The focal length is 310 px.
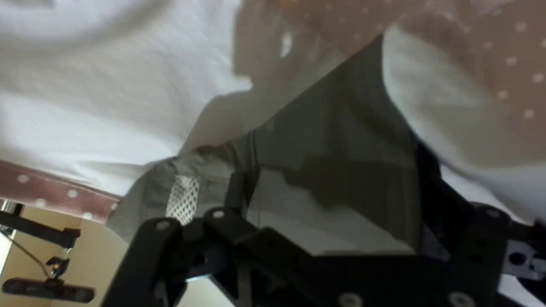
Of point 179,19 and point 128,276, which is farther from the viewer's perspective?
point 179,19

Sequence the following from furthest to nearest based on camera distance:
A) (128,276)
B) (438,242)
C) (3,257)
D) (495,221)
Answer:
(3,257) → (438,242) → (495,221) → (128,276)

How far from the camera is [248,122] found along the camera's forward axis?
213 mm

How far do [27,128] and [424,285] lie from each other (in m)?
0.193

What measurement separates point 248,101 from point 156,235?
12.7cm

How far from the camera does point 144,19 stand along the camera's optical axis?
0.579ft

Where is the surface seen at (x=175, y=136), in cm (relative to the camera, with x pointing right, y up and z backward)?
(-6.1, 1.1, -19.3)

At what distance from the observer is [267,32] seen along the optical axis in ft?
0.660

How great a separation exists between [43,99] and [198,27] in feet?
0.302

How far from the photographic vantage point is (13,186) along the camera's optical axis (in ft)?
0.573

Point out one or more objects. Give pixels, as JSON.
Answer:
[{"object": "hat", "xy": [332, 124]}]

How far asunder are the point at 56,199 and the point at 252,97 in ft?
0.443

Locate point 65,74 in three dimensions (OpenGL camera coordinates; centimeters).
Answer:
(-11.0, 4.2, -16.4)

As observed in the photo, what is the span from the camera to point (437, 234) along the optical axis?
0.139 m

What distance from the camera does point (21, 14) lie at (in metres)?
0.147

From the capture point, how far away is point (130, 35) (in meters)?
0.175

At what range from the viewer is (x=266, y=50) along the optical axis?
204 millimetres

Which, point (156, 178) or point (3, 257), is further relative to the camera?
point (3, 257)
